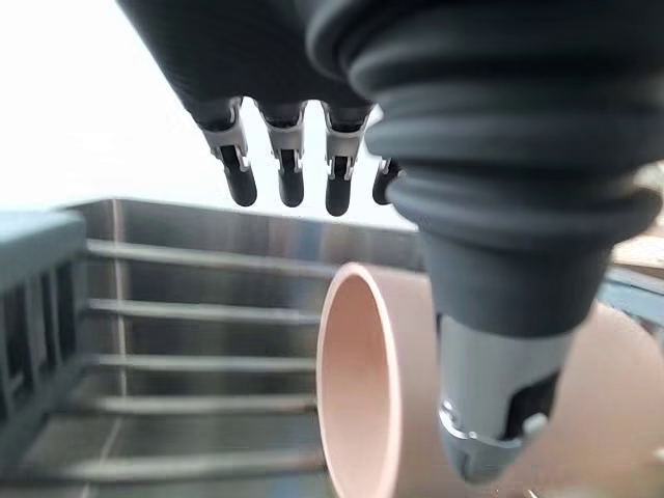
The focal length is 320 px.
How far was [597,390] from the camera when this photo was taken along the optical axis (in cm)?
9.0

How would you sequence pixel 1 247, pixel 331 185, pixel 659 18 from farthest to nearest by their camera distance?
pixel 331 185 → pixel 1 247 → pixel 659 18

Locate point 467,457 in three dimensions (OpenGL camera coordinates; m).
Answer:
(0.029, -0.042, -0.072)

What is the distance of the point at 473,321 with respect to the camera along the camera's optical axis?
0.191ft

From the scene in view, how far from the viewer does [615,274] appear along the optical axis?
231 millimetres

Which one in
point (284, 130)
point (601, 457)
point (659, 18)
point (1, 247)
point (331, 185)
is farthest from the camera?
point (331, 185)

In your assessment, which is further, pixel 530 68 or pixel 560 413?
pixel 560 413

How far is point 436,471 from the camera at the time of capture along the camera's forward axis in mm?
73

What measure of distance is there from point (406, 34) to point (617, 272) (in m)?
0.276

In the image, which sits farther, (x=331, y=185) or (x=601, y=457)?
(x=331, y=185)

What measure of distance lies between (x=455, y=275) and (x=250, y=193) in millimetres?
144

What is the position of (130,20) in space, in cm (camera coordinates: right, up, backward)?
(-4.8, 5.8, -7.4)

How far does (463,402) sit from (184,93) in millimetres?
115

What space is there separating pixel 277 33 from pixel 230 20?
11 mm

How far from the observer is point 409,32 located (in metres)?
0.045

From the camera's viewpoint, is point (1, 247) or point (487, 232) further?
point (1, 247)

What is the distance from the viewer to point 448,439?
72 millimetres

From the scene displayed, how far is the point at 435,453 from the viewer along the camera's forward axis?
7.3cm

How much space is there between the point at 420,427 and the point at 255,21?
96 mm

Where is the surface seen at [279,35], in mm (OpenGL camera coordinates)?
(-14, 55, -76)

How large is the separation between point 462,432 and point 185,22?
109 mm

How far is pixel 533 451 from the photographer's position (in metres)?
0.079

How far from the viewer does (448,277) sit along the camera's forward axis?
58mm
